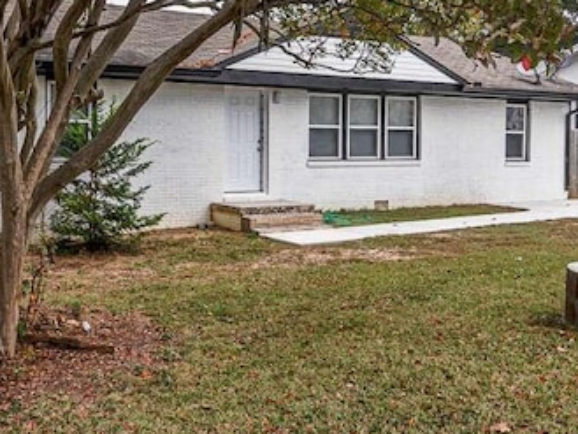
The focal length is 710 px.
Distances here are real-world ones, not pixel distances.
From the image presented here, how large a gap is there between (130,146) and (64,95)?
5.74 metres

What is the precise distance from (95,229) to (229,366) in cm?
539

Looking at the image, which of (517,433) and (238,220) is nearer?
(517,433)

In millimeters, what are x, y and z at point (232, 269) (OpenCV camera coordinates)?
(-673, 614, 8446)

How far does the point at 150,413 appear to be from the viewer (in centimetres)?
399

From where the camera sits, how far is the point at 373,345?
17.3 feet

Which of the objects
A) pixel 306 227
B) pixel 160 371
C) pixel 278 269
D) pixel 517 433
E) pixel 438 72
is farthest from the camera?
pixel 438 72

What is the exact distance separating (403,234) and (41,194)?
7.57 m

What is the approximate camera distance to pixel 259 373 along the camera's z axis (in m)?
4.69

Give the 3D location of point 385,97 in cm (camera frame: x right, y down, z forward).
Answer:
(198, -248, 1473)

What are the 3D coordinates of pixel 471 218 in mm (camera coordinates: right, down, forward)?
(3369, 10, 13575)

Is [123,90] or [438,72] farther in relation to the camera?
[438,72]

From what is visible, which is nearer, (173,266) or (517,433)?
(517,433)

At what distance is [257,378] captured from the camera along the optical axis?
4583 millimetres

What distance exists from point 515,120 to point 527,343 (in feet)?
41.8

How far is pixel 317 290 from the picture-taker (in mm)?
7204

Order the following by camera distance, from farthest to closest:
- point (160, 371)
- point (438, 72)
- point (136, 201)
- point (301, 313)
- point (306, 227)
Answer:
point (438, 72) > point (306, 227) > point (136, 201) > point (301, 313) > point (160, 371)

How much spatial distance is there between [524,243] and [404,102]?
18.4ft

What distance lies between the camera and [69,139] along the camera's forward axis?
10167 mm

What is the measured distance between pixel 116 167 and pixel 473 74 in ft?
30.7

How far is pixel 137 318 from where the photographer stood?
604 cm

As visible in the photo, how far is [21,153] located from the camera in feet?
15.0

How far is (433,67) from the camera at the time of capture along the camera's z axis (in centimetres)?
1499
